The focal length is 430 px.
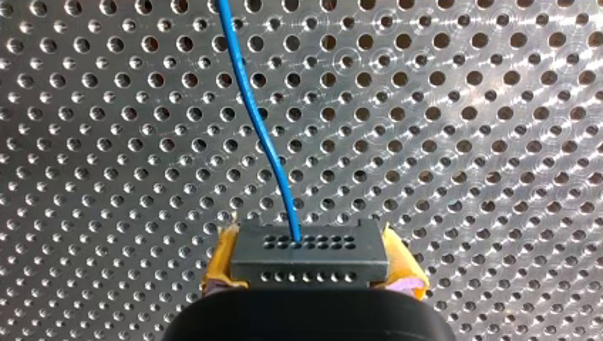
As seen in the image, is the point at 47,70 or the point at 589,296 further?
the point at 589,296

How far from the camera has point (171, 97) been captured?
254 mm

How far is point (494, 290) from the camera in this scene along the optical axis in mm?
297

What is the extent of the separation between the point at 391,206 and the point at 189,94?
0.144 metres

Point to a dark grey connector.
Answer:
(309,246)

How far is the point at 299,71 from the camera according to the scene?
0.242 metres

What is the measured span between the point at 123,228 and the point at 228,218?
3.01 inches

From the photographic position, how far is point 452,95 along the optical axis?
0.246 m

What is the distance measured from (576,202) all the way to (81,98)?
0.310 metres

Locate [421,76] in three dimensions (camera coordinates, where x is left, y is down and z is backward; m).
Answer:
(-0.066, -0.059, -0.239)

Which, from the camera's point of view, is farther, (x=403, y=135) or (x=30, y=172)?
(x=30, y=172)

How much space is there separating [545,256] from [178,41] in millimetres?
266

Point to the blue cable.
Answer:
(259,128)

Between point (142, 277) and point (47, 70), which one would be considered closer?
point (47, 70)

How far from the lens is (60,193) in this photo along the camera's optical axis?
0.944 feet

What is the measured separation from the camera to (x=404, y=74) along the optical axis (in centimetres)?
24.1

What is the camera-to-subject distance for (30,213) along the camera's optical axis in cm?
29.6

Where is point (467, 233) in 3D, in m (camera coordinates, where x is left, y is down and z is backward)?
(-0.107, 0.033, -0.280)

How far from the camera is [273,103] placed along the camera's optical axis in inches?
9.89
